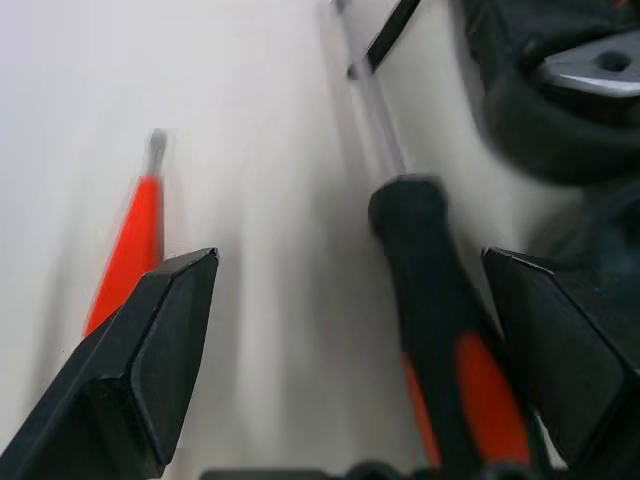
How far away does the black-orange screwdriver at [432, 311] sit from the point where this was shot, in centimeters? Answer in JSON.
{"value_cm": 9.4}

What depth would a depth sensor at the camera report for the surface at [179, 173], in centimeters? Answer in JSON.
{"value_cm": 12.9}

The surface at [323, 51] vs the surface at [120, 229]: how much deeper into the scene is the first, in centimeters? Answer in JSON.
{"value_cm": 2.7}

What distance separates the black-orange screwdriver at [432, 311] from the surface at [179, 173], in centimeters? Answer in JSON.
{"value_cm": 9.0}

Quick sanity check: the surface at [135, 165] more than 30cm out from the camera? Answer in JSON.
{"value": false}

